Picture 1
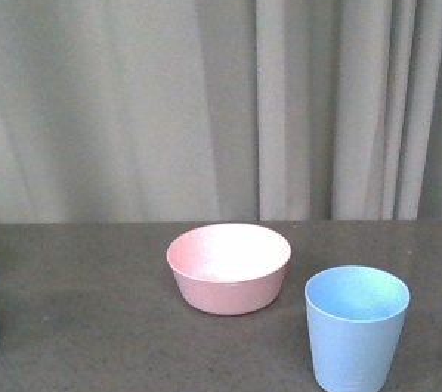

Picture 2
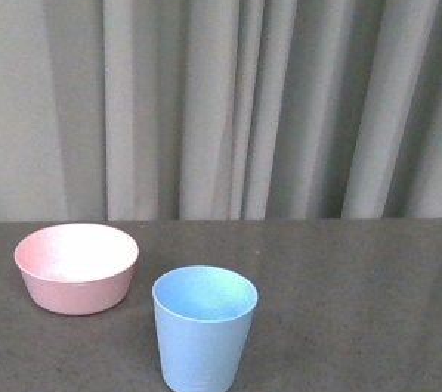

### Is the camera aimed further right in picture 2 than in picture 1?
yes

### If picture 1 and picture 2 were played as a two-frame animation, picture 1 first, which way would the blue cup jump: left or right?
left

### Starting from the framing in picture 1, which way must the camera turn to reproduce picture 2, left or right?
right

